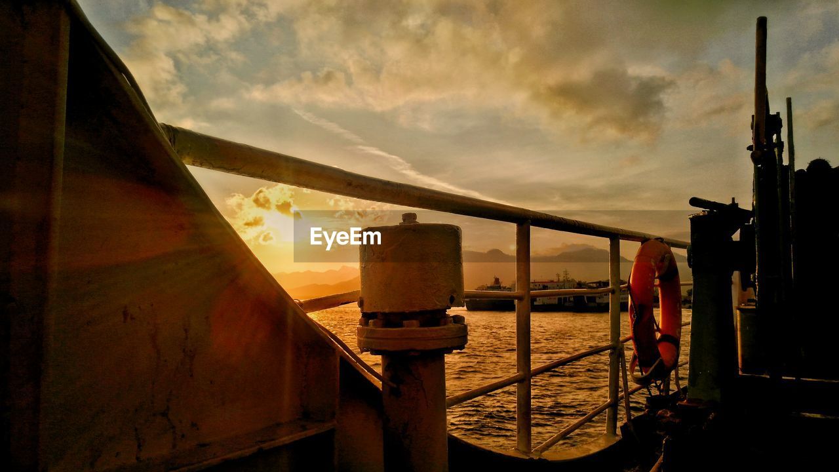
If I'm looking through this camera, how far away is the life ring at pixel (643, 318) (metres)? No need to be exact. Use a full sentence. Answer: From the viewpoint of this photo, the life ring at pixel (643, 318) is 3.00 m away.
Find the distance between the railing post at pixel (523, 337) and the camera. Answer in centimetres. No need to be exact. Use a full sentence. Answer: From the lens, the railing post at pixel (523, 337) is about 190 cm away.
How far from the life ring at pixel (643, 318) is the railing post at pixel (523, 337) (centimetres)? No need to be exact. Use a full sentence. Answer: The estimated distance from the life ring at pixel (643, 318) to the railing post at pixel (523, 337) is 143 cm.
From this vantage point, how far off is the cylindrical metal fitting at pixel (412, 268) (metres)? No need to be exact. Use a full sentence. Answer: In this image, the depth of the cylindrical metal fitting at pixel (412, 268) is roughly 1.19 m.
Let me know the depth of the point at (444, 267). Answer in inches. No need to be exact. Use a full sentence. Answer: Looking through the camera, the point at (444, 267) is about 48 in away.
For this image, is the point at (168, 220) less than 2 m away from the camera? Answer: Yes.
